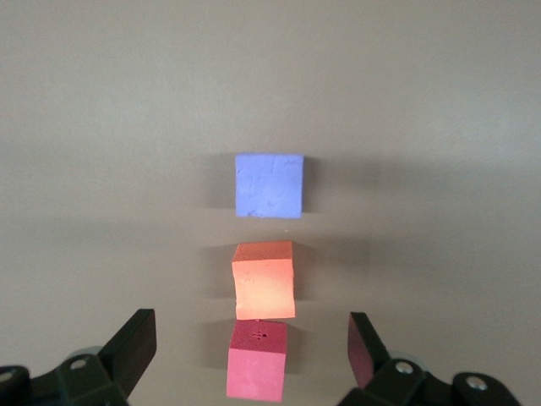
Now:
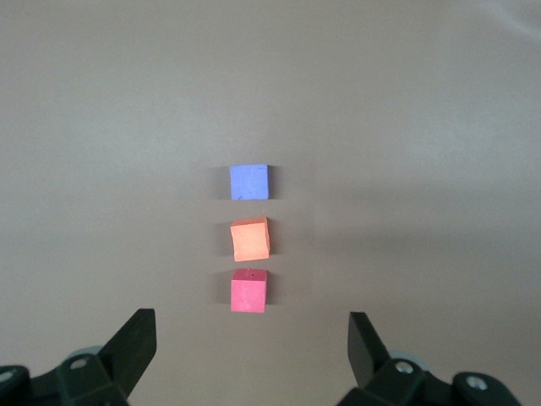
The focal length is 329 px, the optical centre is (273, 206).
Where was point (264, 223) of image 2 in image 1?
[289, 259]
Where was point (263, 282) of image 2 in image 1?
[282, 356]
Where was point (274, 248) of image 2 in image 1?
[301, 290]
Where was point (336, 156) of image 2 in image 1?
[420, 146]
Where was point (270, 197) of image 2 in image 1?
[304, 211]
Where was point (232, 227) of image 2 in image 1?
[235, 264]
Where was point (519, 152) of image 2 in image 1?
out of view
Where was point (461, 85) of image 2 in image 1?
out of view
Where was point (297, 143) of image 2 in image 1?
[353, 119]
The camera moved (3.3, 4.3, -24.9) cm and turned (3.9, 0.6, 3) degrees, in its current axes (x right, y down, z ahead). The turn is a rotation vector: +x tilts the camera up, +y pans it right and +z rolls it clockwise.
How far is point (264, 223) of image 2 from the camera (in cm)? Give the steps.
In image 1: (289, 259)
Lens distortion: small
Corrected for the turn = (289, 259) rotated by (-3.9, -0.6, -3) degrees = (289, 281)
Shift in y = 281 − 223 = 58 px
Pixels from centre = 281 − 206 = 75 px
Depth = (focal length × move down − pixels from centre × move ahead) ÷ shift = (329 × 4.3 − 75 × (-24.9)) ÷ 58 = (1414.7 − (-1867.5)) ÷ 58 = 3282.2 ÷ 58 = 56.6 cm
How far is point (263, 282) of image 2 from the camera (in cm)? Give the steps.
In image 1: (282, 356)
Lens distortion: small
Corrected for the turn = (282, 356) rotated by (-3.9, -0.6, -3) degrees = (288, 383)
Shift in y = 383 − 282 = 101 px
Pixels from centre = 383 − 206 = 177 px
Depth = (focal length × move down − pixels from centre × move ahead) ÷ shift = (329 × 4.3 − 177 × (-24.9)) ÷ 101 = (1414.7 − (-4407.3)) ÷ 101 = 5822 ÷ 101 = 57.6 cm
